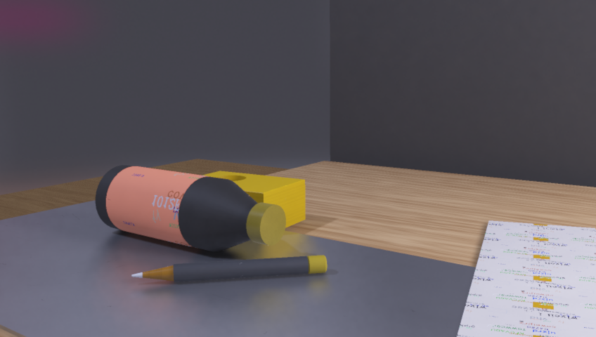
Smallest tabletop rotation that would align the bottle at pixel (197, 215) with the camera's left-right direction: 37°
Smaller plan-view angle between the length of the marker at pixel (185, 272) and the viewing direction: 81°
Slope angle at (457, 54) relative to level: 90°
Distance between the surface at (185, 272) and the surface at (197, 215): 6 centimeters
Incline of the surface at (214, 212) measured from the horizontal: 70°
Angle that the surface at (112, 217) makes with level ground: 68°
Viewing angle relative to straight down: 80°
